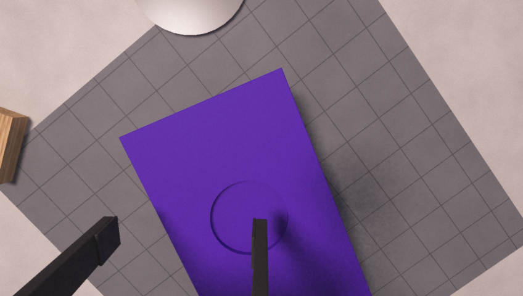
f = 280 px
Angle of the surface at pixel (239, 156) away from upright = 90 degrees
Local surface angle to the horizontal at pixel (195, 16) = 0 degrees
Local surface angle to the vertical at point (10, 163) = 0 degrees
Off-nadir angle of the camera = 9 degrees
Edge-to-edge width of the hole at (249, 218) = 4.8 cm
